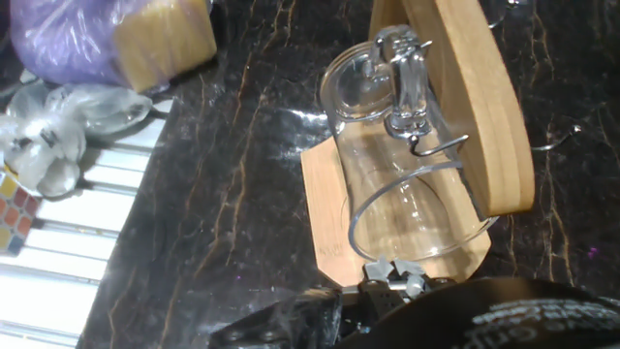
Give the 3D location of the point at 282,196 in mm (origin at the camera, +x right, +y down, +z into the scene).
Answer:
(-32, 18, 409)

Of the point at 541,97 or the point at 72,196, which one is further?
the point at 541,97

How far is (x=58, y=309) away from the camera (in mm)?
363

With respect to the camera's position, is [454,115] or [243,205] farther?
[243,205]

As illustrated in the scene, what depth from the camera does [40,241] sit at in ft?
1.28

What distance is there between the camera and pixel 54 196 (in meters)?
0.41

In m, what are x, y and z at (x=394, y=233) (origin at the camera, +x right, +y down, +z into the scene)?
(0.068, 0.048, 0.379)

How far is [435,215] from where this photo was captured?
0.39 meters

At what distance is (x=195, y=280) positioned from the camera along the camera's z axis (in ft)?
1.22

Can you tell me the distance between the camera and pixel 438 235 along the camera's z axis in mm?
380

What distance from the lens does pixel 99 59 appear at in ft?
1.31

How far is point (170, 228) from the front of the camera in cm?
39.5

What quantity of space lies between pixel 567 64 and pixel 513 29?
0.234 feet

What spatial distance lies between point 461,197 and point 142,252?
0.929ft

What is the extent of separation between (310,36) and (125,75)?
0.21m

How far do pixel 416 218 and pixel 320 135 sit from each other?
0.13m

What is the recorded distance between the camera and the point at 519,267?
0.38 m

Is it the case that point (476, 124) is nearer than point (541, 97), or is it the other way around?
point (476, 124)

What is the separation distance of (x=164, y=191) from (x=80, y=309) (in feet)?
0.39

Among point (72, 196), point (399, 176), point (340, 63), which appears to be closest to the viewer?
point (399, 176)

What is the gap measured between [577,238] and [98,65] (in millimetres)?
457

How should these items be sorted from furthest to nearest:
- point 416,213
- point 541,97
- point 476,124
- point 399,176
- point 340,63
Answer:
point 541,97, point 416,213, point 340,63, point 399,176, point 476,124

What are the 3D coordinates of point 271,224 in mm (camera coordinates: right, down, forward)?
(-41, 43, 396)
